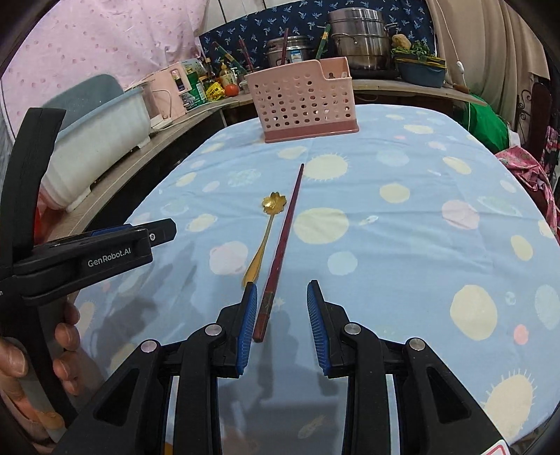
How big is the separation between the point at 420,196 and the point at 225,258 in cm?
21.5

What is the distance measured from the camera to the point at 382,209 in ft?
0.659

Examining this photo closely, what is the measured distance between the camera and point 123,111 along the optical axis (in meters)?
0.386

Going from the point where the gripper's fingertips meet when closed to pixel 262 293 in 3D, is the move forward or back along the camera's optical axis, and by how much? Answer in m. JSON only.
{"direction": "forward", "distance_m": 0.040}

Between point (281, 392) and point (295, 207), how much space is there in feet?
0.591

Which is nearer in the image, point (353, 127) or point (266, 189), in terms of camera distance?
point (266, 189)

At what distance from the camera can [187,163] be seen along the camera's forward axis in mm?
443

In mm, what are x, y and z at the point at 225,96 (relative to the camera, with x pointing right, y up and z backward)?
(-295, 726, -942)

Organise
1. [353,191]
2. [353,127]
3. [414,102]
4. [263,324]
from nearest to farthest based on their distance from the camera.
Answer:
[263,324] → [353,191] → [353,127] → [414,102]

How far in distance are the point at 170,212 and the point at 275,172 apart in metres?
0.171

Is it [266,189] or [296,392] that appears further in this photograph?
[266,189]

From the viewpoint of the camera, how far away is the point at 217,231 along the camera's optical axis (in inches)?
9.46

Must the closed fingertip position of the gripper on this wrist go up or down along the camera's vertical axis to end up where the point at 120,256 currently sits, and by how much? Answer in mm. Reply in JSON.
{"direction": "up", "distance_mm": 25}

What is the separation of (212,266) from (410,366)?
0.615ft

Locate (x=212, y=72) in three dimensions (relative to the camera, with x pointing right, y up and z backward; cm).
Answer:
(-41.5, 98.0, -98.4)

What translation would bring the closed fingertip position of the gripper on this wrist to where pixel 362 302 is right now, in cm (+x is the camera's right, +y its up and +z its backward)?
(5.7, -1.2, -1.4)

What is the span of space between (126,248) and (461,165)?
37.8 centimetres

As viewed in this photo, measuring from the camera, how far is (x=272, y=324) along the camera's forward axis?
14.8 centimetres

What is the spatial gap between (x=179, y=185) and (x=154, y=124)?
47.4cm

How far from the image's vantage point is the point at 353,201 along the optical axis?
0.721 ft

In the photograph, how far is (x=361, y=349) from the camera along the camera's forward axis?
6.5cm

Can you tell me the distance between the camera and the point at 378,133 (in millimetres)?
328

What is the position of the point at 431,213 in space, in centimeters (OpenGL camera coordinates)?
(15.0, 2.2, -17.9)

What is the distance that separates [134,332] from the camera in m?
0.164

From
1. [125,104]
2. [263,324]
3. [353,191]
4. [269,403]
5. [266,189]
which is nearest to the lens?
[269,403]

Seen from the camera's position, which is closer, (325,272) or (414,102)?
(325,272)

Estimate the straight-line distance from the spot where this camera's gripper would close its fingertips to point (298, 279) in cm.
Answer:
4.4
